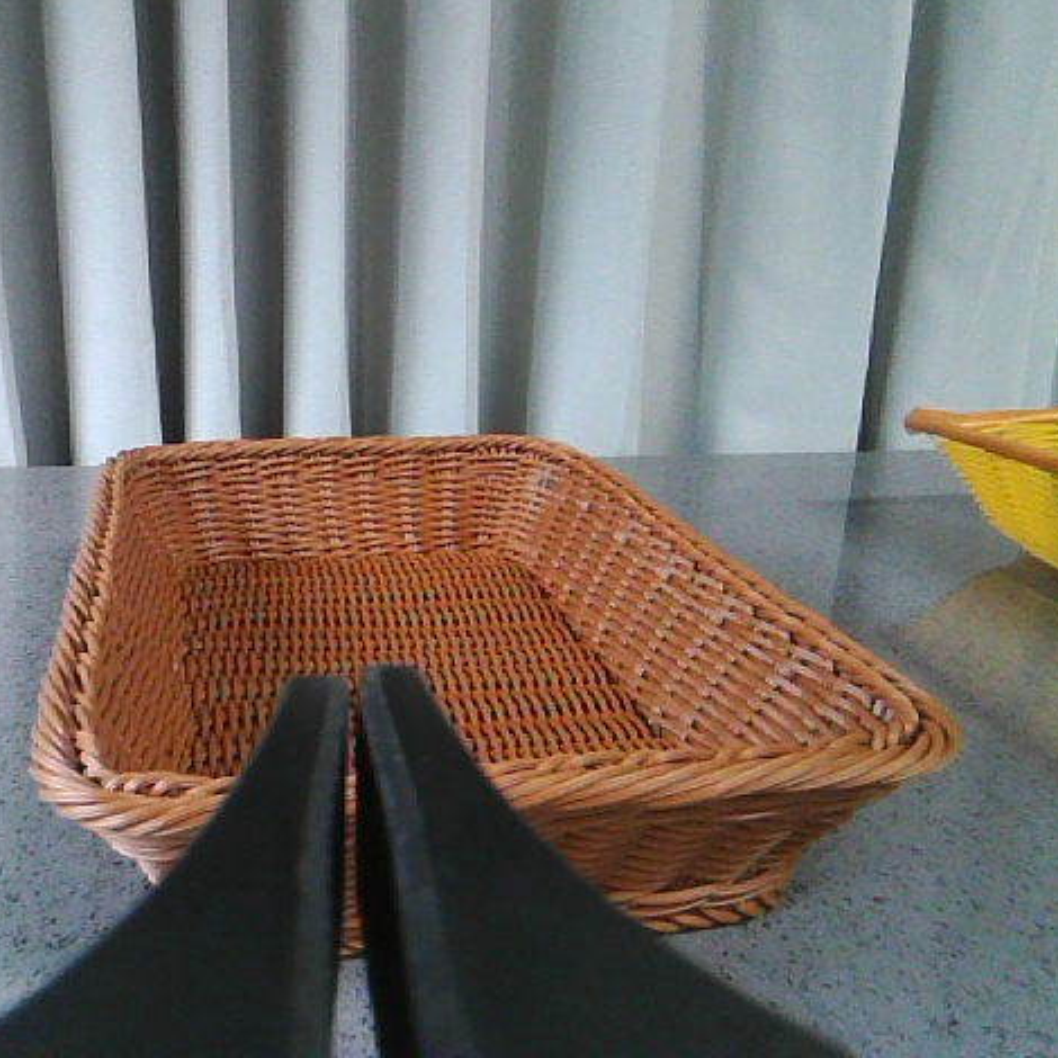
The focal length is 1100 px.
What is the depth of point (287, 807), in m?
0.085
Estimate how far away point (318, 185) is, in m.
0.720
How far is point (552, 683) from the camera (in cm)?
43.1
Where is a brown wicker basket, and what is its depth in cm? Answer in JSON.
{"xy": [482, 656], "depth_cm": 45.5}
